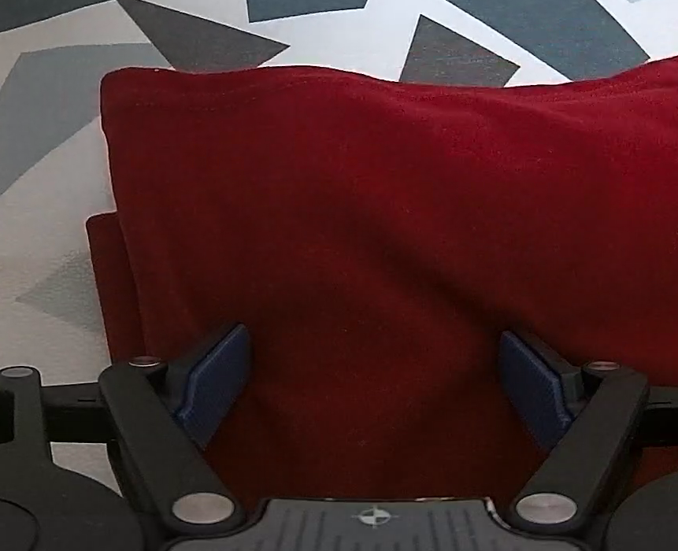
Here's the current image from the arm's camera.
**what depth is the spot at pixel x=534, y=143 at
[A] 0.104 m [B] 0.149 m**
[B]

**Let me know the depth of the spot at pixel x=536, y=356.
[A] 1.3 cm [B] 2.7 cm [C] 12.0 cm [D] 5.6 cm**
[C]

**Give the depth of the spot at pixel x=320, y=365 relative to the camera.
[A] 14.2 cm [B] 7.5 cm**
[A]

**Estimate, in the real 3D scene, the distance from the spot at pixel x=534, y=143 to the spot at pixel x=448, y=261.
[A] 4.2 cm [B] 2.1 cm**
[A]

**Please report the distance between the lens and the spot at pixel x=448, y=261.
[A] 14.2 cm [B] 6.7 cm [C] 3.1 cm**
[A]

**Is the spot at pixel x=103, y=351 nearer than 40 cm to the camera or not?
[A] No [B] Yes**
[B]

